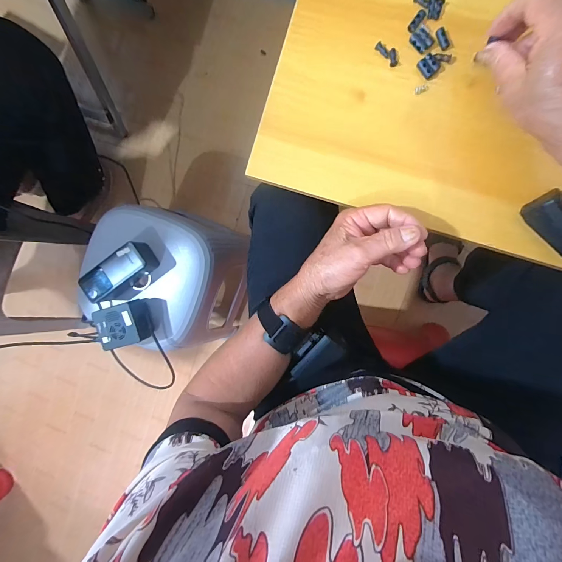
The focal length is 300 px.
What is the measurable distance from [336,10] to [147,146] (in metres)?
0.715

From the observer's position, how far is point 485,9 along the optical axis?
0.278m

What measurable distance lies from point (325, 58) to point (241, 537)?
40.5cm

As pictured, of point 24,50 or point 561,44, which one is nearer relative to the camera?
point 561,44

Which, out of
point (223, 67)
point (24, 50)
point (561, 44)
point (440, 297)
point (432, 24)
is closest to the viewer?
point (561, 44)

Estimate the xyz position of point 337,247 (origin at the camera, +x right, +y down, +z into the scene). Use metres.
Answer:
(0.052, -0.031, 0.270)

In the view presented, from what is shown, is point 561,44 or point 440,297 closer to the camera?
point 561,44

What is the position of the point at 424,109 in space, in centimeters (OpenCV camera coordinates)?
(14.2, -17.0, 29.3)

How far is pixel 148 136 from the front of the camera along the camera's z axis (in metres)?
0.863

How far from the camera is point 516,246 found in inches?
11.17

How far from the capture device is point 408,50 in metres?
0.289

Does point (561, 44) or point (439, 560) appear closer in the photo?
point (439, 560)

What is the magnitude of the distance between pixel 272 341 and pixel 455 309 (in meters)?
0.602

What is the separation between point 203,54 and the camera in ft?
2.686

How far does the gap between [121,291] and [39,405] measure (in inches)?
26.54

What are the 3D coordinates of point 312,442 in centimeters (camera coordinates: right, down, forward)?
(2.3, 12.0, 21.9)

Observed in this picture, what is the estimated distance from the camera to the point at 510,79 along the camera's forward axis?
0.238m

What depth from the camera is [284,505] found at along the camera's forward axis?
18.0 centimetres

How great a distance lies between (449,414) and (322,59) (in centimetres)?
37.3

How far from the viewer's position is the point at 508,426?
1.215ft

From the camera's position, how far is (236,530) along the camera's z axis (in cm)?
16.8

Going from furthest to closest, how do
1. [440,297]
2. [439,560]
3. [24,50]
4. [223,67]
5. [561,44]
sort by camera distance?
1. [223,67]
2. [440,297]
3. [24,50]
4. [561,44]
5. [439,560]

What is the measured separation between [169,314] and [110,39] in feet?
3.089
